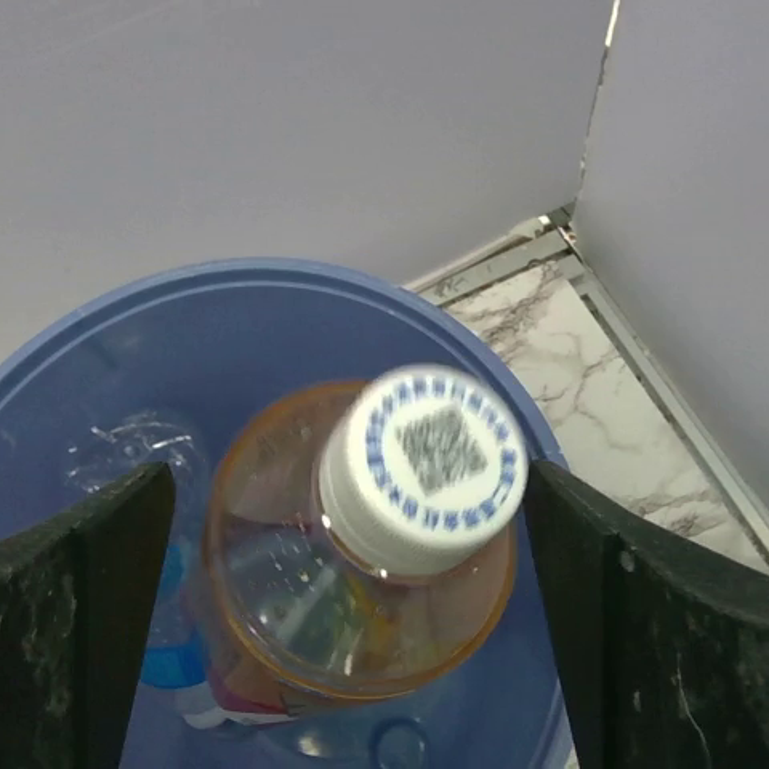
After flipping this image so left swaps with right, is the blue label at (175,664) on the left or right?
right
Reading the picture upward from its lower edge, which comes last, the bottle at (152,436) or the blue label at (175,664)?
the bottle
